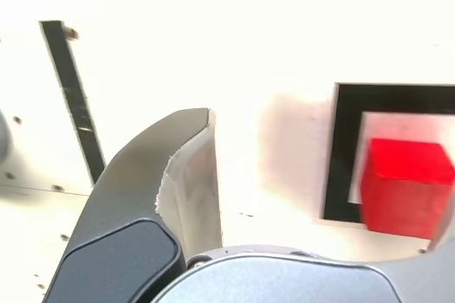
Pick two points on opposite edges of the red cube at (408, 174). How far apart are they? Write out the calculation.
Physical size: about 5.5 cm
Opposite edges: (400, 235), (414, 141)
Size in the image = sqrt((414 - 400)^2 + (235 - 141)^2) = 95 px
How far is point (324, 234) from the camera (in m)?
0.256
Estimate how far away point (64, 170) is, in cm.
29.1
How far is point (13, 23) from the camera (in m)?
0.230
